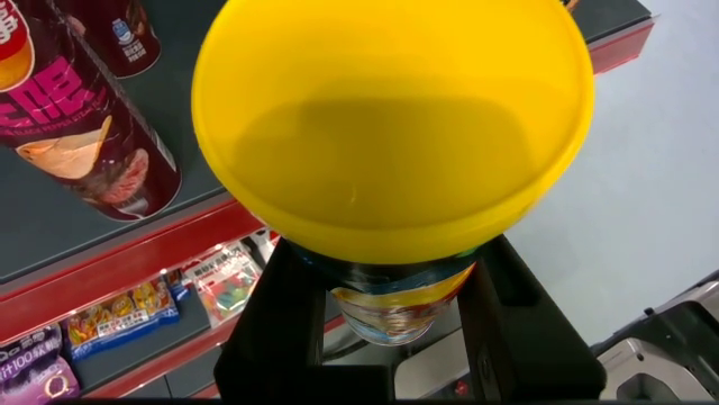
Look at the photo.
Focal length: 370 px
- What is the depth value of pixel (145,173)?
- 9.3 inches from the camera.
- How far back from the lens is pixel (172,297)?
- 25.1 inches or so.
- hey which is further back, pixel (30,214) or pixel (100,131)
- The farther one is pixel (30,214).
